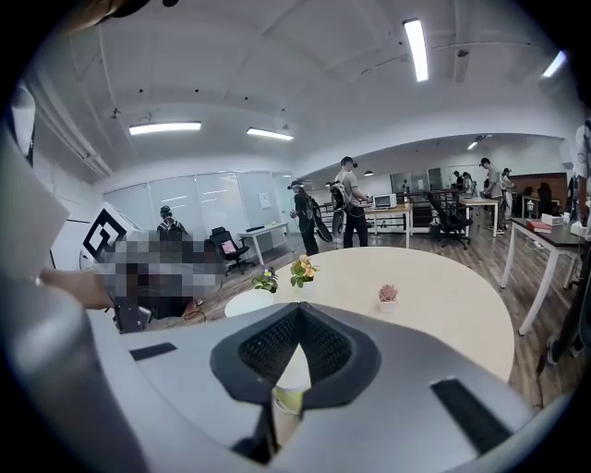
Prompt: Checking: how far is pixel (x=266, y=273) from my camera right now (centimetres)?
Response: Maybe 45.6 centimetres.

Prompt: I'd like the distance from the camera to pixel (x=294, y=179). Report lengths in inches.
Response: Roughly 184.5 inches from the viewpoint.

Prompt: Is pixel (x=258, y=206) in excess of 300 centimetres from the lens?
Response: Yes

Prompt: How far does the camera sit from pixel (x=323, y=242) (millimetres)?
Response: Estimated at 3634 millimetres.

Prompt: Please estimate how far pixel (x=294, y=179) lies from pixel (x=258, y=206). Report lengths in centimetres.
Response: About 173.7 centimetres apart.

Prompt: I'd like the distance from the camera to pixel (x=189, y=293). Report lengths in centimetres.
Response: It's roughly 14.4 centimetres from the lens.

